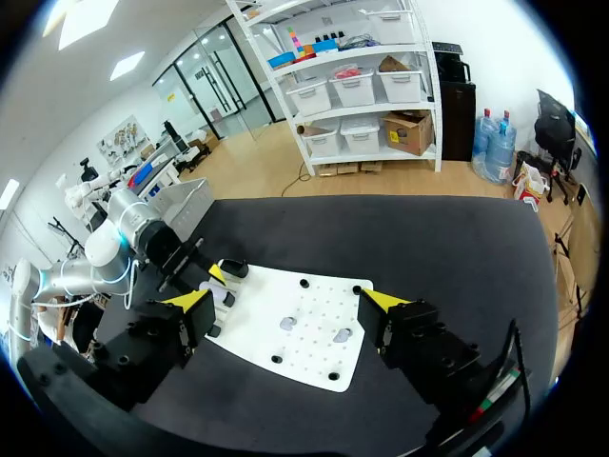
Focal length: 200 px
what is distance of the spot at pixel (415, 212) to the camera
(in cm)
30.6
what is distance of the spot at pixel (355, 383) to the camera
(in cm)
17.6
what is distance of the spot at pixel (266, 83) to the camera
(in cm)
293.2
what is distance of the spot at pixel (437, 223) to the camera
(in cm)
27.4
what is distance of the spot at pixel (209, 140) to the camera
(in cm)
371.0
